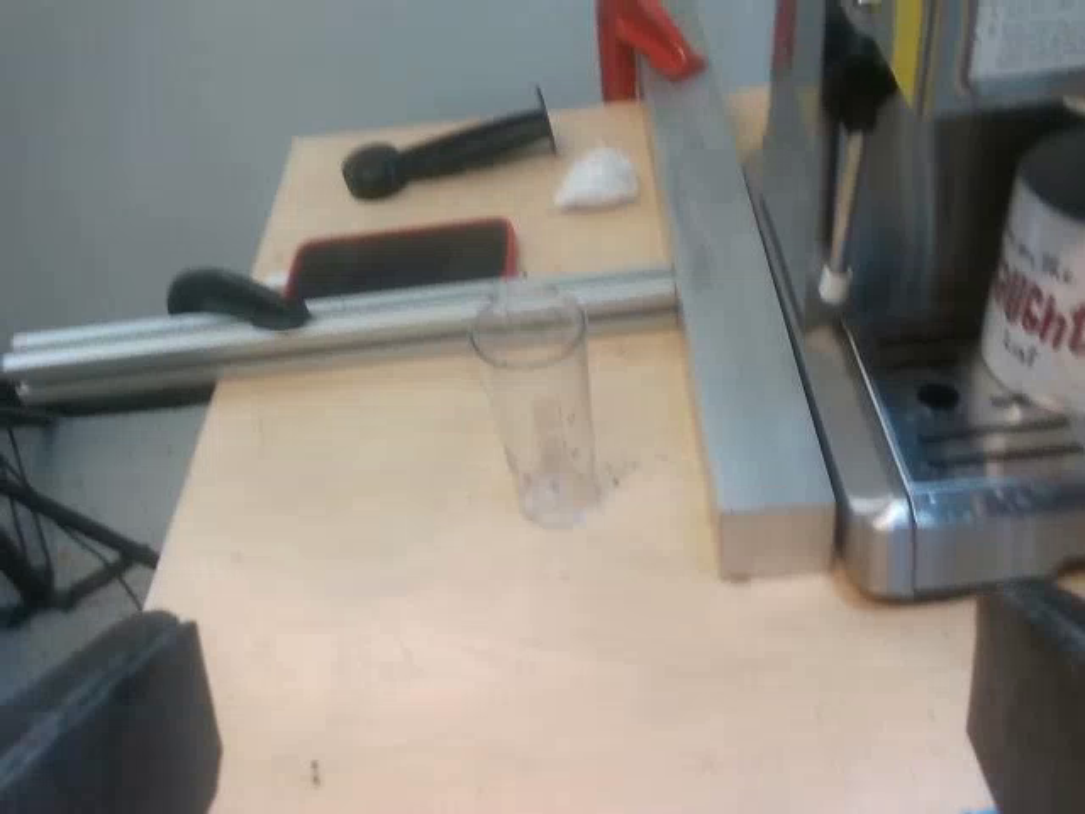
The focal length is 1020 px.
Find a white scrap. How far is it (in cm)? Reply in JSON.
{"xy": [597, 178], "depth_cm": 68.1}
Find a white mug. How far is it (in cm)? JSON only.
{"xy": [1038, 297], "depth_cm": 42.1}
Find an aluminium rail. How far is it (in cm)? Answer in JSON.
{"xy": [339, 321], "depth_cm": 60.1}
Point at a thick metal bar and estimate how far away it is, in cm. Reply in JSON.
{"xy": [729, 306], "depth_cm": 53.6}
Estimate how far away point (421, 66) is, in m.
1.234
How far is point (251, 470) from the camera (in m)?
0.560
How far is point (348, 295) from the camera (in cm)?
63.6
